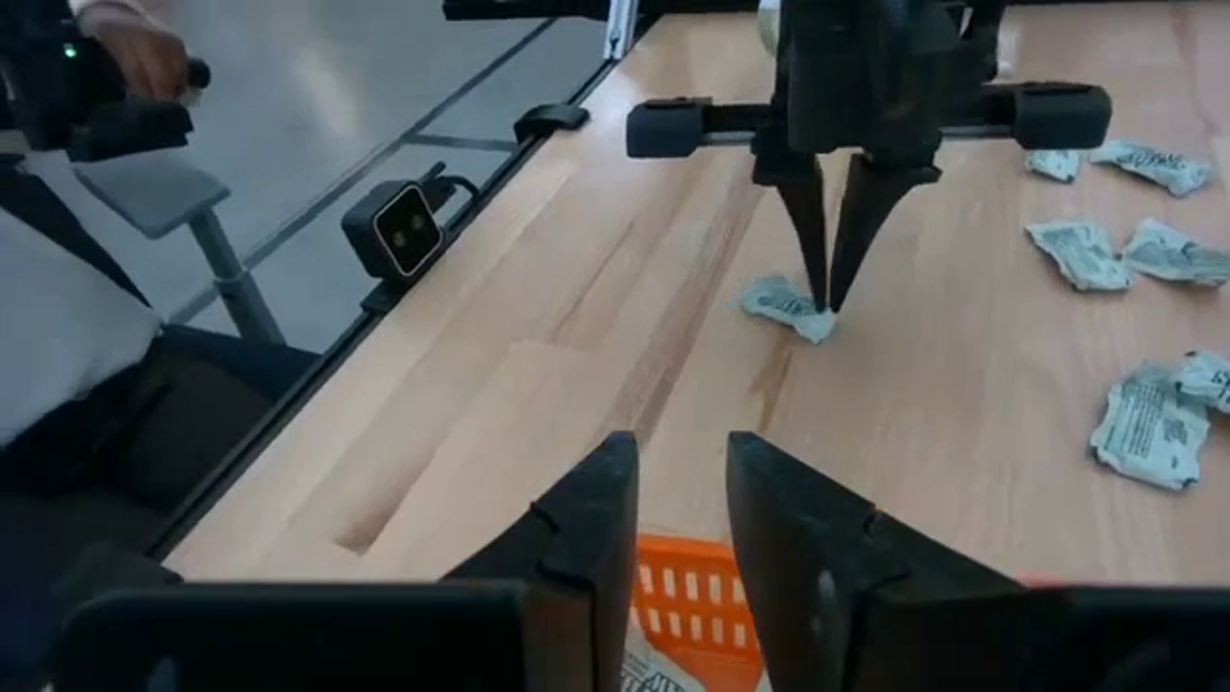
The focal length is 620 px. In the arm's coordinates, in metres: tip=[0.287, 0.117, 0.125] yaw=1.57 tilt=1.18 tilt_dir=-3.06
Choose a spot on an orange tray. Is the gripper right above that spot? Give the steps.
Orange tray: pixel (688, 604)
Where the gripper would land: below the image
Error right in the image ≈ -0.008 m
Error up in the image ≈ 0.019 m
Image right, in the arm's axes = (cos(yaw), sin(yaw)) = (cos(1.57), sin(1.57)) = (0.001, 1.000)
Image up, in the arm's axes = (-sin(yaw), cos(yaw)) = (-1.000, 0.001)
Move = error right × image right + error up × image up = -0.008 × (0.001, 1.000) + 0.019 × (-1.000, 0.001) = (-0.019, -0.008) m
Target = tip + move = (0.287, 0.117) + (-0.019, -0.008) = (0.268, 0.109) m
Distance to move = √((-0.019)² + (-0.008)²) = 0.021 m
Lined up (within 0.02 m)? 0.021 ≥ 0.02, so no
